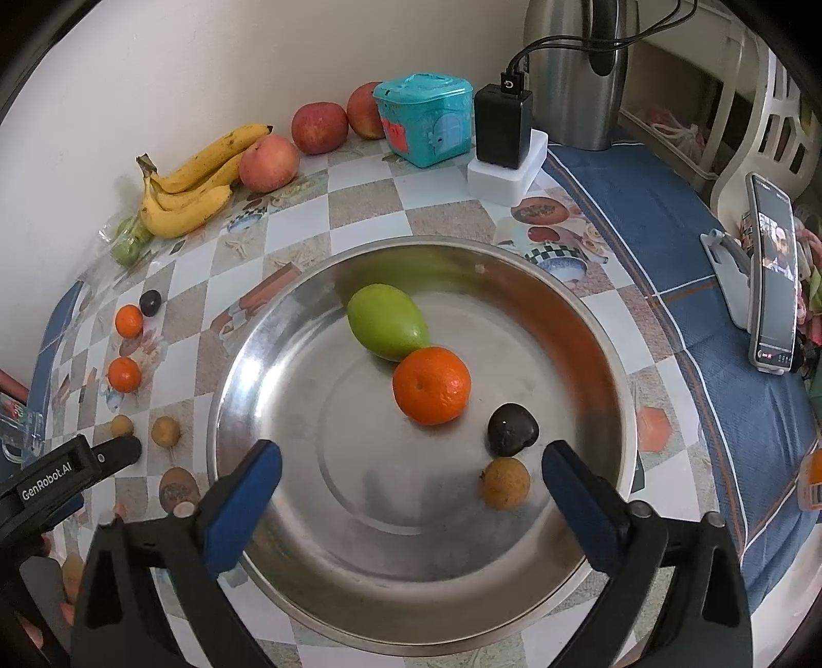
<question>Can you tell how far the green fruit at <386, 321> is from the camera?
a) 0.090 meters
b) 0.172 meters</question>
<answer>b</answer>
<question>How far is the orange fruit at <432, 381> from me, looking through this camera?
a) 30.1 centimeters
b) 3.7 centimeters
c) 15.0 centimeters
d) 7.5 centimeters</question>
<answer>c</answer>
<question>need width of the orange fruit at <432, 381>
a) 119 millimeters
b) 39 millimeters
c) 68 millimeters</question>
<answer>b</answer>
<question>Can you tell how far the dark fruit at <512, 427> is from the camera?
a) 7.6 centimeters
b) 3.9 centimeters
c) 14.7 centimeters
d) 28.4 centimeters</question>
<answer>c</answer>
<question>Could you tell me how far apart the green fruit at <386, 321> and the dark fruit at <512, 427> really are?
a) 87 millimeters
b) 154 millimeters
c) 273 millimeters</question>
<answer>a</answer>
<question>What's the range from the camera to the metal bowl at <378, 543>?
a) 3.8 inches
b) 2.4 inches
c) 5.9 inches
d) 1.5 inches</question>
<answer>c</answer>
